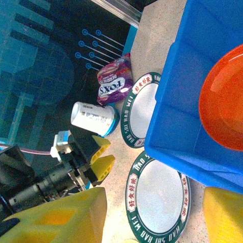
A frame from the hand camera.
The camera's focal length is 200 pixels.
the white cup seen at <92, 119> span:
12.4 cm
the white cup seen at <92, 119> est. width:
7.5 cm
farther from lens, the bin seen at <191, 117> or the purple packet seen at <114, 83>:
The purple packet
